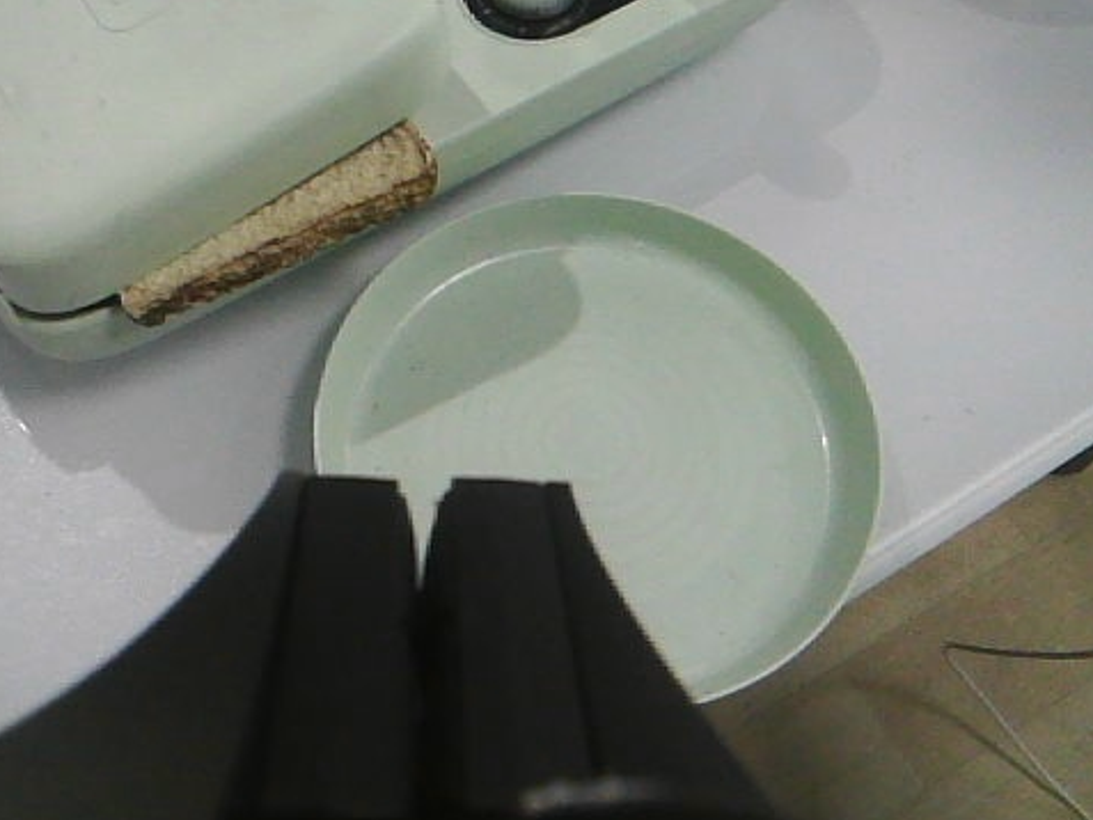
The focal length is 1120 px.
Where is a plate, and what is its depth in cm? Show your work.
Pixel: (601, 347)
Edge pixels: (381, 274), (863, 553)
Size in pixels = √((863 − 381)² + (553 − 274)²) = 557 px
Actual size ≈ 18.2 cm
Depth = focal length × actual size / size in pixels = 1120 × 18.2 / 557 = 36.6 cm
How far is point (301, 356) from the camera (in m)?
0.41
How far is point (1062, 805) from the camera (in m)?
1.05
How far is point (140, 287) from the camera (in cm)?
34.0
